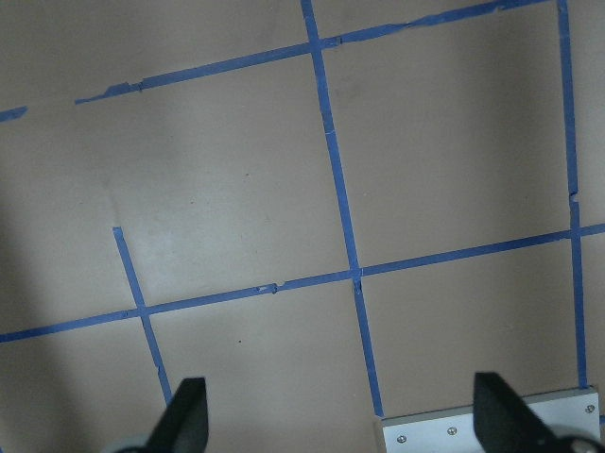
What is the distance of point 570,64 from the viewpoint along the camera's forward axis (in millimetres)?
429

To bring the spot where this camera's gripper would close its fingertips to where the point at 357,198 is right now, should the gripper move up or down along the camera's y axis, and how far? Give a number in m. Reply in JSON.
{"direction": "up", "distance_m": 0.087}

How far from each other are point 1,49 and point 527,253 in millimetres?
586

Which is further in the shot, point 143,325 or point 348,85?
point 143,325

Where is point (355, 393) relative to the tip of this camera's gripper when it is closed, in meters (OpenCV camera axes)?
(0.046, 0.143, 0.363)

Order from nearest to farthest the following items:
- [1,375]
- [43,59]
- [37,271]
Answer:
[43,59] < [37,271] < [1,375]

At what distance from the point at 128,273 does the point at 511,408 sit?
0.451 m

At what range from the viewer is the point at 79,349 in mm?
514

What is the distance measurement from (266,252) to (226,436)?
0.246 meters

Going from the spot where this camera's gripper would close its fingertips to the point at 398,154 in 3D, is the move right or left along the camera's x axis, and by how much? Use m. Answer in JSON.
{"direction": "right", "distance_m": 0.083}

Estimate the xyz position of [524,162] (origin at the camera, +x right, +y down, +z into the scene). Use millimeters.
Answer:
(224, -63, 453)

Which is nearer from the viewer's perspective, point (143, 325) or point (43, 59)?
point (43, 59)

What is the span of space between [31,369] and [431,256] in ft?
1.606

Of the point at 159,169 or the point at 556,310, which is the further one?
the point at 556,310

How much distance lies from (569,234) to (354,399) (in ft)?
1.009

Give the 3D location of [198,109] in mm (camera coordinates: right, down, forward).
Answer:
(-111, -116, 446)

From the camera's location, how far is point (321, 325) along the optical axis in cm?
50.2

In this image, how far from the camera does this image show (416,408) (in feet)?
1.729

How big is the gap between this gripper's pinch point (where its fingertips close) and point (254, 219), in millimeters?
327

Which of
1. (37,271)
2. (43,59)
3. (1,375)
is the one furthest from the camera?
(1,375)

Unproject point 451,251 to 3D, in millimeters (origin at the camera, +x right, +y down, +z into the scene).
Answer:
(157, 31, 478)

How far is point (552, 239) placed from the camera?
47.3cm

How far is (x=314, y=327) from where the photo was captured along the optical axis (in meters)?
0.503

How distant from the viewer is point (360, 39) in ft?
1.401

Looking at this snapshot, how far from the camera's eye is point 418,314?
0.497 meters

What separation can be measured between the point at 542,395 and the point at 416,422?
6.02 inches

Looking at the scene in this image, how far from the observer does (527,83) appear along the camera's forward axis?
434mm
